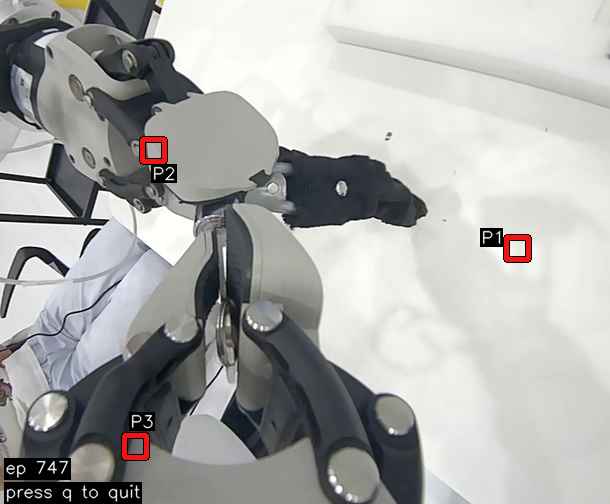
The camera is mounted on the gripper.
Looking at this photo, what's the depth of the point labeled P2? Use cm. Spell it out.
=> Twelve centimetres.
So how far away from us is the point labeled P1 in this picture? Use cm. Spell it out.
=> Thirty-five centimetres.
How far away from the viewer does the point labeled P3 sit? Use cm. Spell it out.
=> Six centimetres.
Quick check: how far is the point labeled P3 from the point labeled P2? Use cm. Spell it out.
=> Ten centimetres.
